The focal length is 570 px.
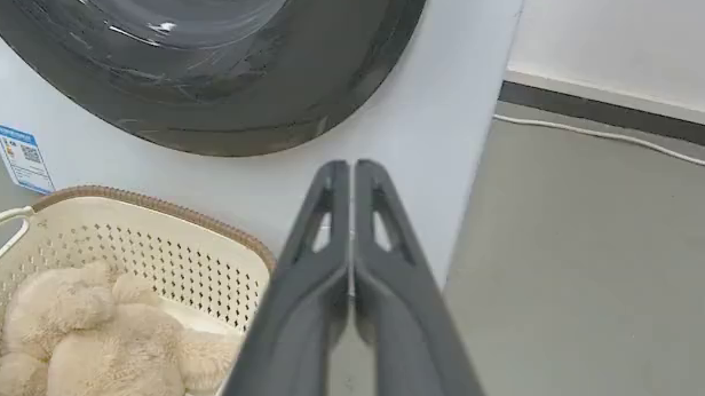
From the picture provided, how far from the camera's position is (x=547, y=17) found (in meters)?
0.929

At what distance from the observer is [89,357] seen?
52.1 centimetres

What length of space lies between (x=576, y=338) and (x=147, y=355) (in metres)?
0.498

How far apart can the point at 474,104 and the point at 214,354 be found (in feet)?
1.167

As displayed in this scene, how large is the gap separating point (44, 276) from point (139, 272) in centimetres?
11.8

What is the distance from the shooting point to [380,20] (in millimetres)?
380

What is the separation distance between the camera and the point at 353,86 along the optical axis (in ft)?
1.388

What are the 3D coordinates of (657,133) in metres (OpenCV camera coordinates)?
(0.541, -0.116, 0.998)

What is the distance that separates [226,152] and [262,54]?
0.111 metres

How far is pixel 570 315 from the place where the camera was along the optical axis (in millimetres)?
731

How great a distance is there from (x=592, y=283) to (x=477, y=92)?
440 mm

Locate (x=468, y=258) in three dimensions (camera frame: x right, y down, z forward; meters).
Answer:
(0.160, 0.081, 0.788)

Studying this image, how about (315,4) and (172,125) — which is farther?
(172,125)

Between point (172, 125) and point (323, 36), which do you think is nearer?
point (323, 36)

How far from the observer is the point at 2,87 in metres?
0.644

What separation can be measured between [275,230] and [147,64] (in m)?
0.233

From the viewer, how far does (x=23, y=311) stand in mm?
550

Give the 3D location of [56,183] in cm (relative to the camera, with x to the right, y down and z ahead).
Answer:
(-39.3, -1.9, 73.6)

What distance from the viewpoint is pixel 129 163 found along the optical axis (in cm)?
65.4

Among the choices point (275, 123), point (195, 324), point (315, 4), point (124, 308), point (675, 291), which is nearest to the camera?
point (315, 4)

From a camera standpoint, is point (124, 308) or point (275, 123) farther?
point (124, 308)

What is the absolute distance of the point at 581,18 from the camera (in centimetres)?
91.1

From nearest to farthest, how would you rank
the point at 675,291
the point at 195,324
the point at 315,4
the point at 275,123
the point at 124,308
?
1. the point at 315,4
2. the point at 275,123
3. the point at 124,308
4. the point at 195,324
5. the point at 675,291
